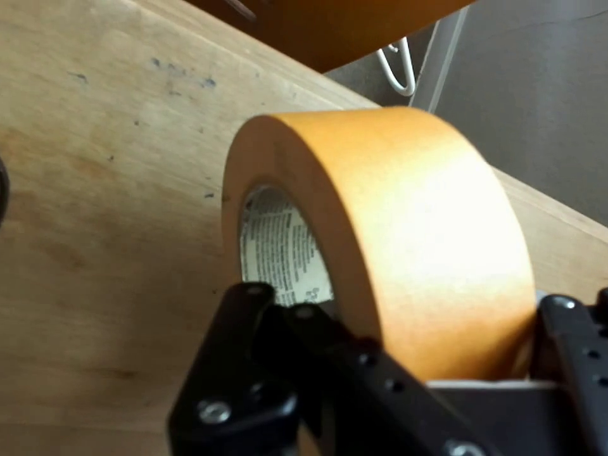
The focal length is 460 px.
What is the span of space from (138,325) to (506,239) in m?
0.17

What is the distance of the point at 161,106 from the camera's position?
20.8 centimetres

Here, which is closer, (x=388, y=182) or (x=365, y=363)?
(x=365, y=363)

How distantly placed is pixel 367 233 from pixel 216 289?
13.7 centimetres

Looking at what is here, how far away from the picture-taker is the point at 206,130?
0.712 ft

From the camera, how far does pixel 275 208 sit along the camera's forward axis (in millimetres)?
182

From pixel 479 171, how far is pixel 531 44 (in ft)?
2.86

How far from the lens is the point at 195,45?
21.0 cm

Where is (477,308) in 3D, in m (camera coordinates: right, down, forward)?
(0.044, 0.020, 0.114)

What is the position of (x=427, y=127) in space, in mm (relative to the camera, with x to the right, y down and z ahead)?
(38, -31, 139)

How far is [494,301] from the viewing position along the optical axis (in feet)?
0.38

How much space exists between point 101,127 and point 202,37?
2.33 inches

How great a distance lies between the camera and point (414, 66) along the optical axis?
1142 millimetres

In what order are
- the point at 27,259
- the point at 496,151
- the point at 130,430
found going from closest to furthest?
1. the point at 27,259
2. the point at 130,430
3. the point at 496,151

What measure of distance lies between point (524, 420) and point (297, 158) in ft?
0.27

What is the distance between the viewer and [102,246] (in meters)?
0.21

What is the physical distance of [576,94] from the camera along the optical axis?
72.7 cm

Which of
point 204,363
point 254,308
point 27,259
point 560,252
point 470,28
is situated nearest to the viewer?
point 204,363

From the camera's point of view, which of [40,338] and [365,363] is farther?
[40,338]

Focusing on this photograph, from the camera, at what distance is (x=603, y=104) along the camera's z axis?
68.0 centimetres

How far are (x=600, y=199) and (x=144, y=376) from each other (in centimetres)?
67.0

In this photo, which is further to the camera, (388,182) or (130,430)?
(130,430)

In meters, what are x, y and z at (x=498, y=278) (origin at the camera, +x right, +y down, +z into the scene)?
(0.051, 0.013, 0.118)
